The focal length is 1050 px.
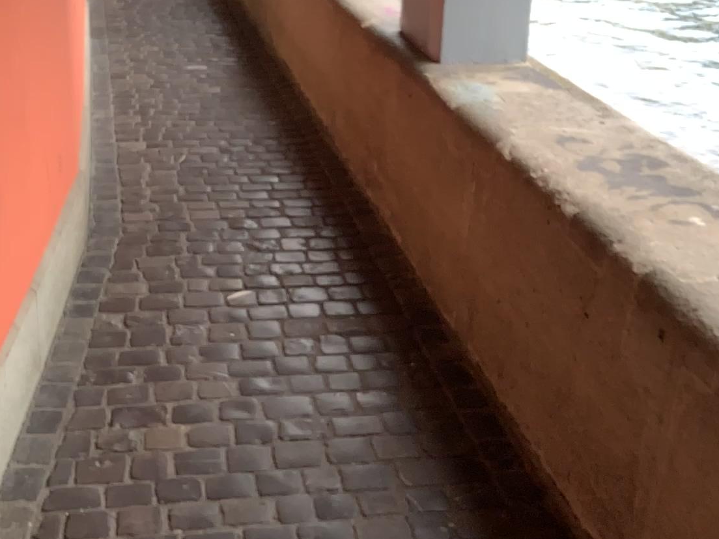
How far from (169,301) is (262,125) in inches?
64.0

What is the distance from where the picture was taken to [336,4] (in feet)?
13.5

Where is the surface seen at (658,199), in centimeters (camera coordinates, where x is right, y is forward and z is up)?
(59, 211, 14)

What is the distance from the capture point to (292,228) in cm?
340

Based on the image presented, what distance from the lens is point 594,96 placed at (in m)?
2.79

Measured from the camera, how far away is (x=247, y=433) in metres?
2.37

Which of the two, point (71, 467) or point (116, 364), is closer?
point (71, 467)

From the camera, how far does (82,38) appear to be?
3.32 metres

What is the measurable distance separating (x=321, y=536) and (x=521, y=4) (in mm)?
1727

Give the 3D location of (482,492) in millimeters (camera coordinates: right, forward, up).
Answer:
(253, 2230, -460)

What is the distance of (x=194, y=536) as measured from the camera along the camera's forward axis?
205 cm

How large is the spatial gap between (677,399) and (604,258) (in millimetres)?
327

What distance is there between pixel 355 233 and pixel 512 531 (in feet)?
4.75

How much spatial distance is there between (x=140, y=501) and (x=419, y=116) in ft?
4.74

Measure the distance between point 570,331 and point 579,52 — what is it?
119 centimetres

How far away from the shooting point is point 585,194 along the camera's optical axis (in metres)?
2.13

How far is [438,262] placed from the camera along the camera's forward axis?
2.97 meters

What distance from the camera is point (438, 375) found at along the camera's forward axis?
8.64ft

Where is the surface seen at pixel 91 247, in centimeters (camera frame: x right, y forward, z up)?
(-82, 318, 6)
